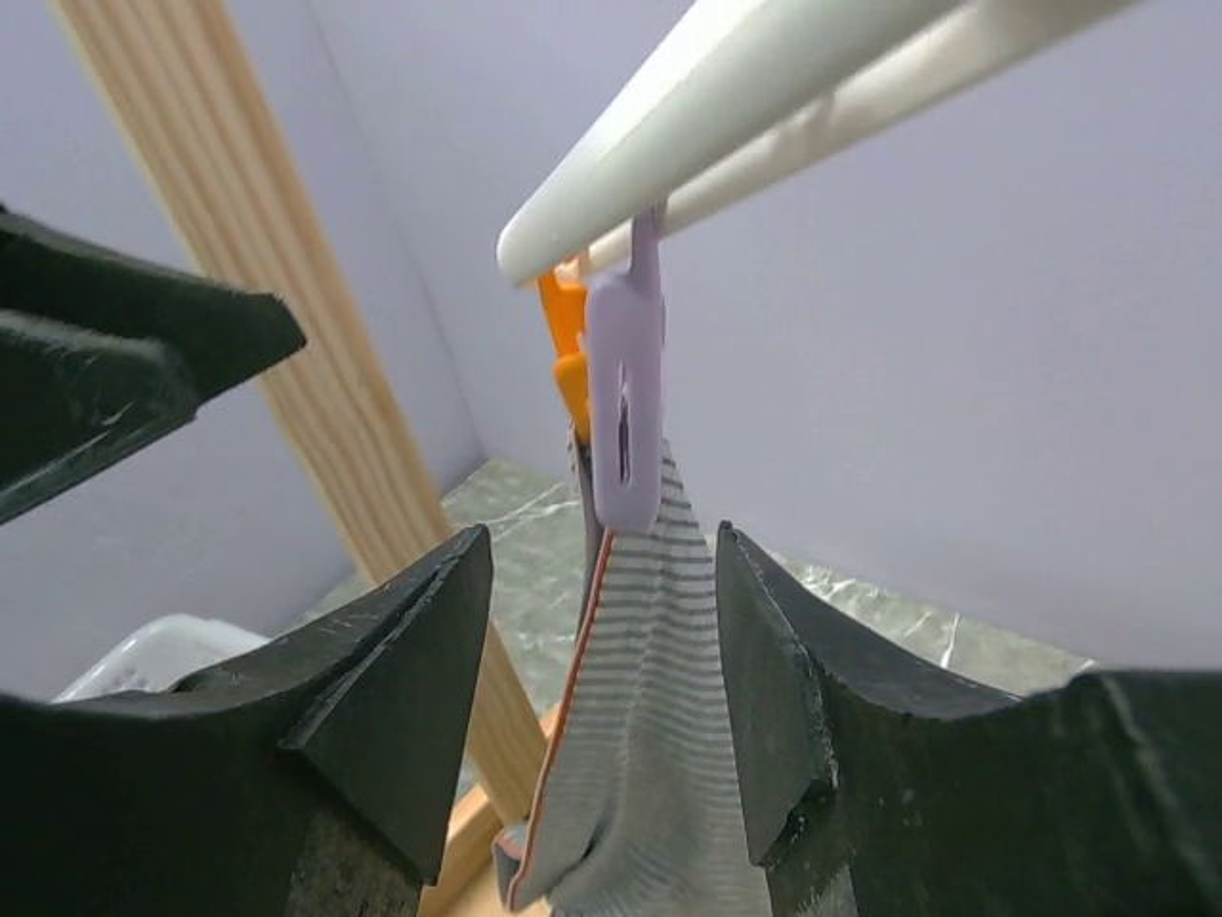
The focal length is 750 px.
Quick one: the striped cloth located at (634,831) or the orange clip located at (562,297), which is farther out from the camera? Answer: The striped cloth
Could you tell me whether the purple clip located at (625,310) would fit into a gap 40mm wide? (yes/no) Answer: Yes
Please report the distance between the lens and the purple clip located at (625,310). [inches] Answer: 6.0in
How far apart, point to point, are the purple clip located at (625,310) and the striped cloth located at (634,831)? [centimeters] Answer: 25.4cm
